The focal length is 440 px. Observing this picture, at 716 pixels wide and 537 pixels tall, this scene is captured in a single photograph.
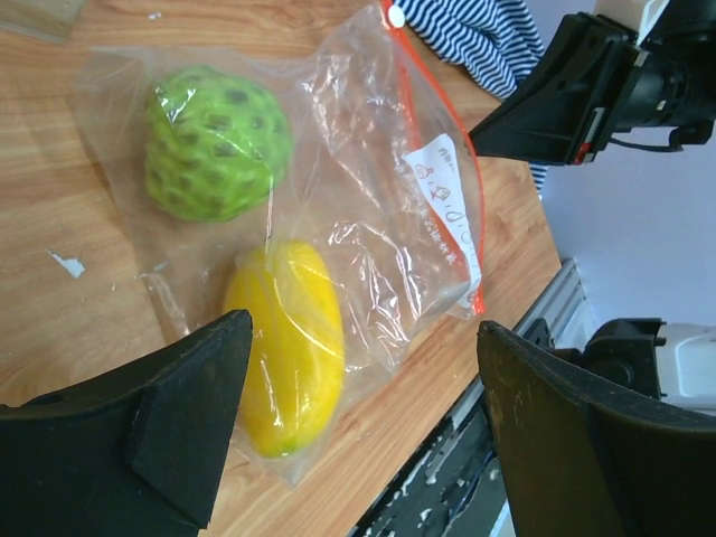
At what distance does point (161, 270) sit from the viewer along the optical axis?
0.775 ft

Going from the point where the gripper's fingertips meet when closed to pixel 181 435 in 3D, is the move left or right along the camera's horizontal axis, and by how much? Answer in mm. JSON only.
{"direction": "left", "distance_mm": 39}

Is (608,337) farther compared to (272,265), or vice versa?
(608,337)

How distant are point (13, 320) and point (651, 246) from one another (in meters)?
0.770

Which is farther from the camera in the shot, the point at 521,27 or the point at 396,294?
the point at 521,27

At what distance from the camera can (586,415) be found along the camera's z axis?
0.246 feet

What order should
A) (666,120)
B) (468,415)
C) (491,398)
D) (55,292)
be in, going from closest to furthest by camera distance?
(491,398), (55,292), (666,120), (468,415)

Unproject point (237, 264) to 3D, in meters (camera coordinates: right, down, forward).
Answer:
(-0.072, -0.005, 0.247)

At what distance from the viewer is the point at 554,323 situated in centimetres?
62.7

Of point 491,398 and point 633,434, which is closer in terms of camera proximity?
point 633,434

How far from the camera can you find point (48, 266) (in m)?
0.199

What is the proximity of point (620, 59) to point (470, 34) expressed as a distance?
12.09 inches

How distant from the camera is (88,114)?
0.729 feet

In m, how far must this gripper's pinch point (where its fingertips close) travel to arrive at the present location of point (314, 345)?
0.082

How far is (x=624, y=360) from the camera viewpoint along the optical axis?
1.350 feet

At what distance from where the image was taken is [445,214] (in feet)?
0.928

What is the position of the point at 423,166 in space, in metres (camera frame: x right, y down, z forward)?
(0.038, -0.069, 0.285)

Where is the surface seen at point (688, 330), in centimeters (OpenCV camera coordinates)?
(30.6, 5.5, 40.8)

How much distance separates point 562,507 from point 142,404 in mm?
81

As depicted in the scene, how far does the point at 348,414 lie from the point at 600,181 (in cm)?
58.0

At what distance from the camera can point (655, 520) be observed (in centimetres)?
6.1

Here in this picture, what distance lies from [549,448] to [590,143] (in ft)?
1.027

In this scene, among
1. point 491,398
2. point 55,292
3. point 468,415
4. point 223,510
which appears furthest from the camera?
point 468,415

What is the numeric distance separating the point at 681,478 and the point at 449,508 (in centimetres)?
37.1

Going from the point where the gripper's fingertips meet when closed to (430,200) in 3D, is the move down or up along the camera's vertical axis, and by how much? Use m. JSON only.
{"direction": "up", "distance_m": 0.064}

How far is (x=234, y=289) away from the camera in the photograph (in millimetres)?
237

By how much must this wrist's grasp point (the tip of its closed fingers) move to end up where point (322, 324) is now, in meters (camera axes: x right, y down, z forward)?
(-0.021, 0.009, 0.082)
